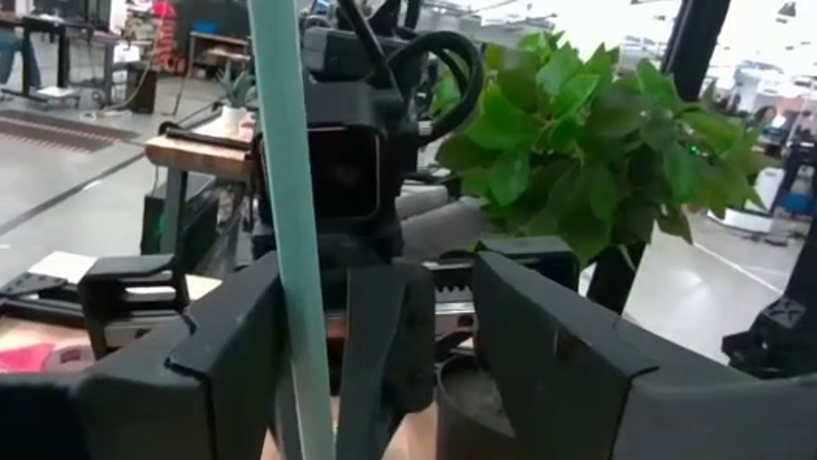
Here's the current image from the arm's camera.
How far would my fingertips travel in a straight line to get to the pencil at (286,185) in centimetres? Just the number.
3.7
